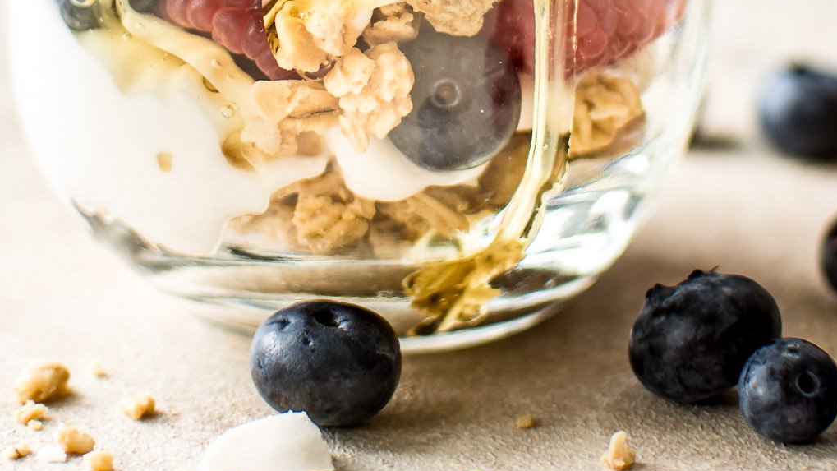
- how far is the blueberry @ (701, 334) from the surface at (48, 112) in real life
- 7.9 cm.
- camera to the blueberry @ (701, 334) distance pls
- 31.3 cm.
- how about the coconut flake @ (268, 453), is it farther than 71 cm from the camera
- Nope.
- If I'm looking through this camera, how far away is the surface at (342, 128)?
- 29.4 cm.
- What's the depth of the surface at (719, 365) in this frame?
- 31.3 cm.
